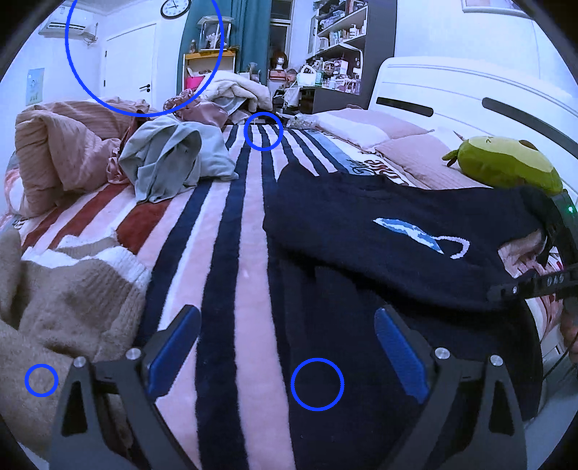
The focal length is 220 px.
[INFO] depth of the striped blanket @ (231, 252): 25.9 cm
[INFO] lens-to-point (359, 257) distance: 22.2 cm
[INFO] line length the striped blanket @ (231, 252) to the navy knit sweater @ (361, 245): 15.3 cm
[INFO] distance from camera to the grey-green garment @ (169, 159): 35.0 cm
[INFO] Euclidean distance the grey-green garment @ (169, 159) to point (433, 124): 109.2 cm
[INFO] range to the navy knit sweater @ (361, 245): 24.7 cm
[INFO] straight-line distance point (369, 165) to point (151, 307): 67.1 cm
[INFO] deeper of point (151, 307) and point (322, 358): point (151, 307)
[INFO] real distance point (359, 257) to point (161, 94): 319.8 cm
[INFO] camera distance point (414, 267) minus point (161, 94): -181.4 cm
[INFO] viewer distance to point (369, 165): 63.2 cm
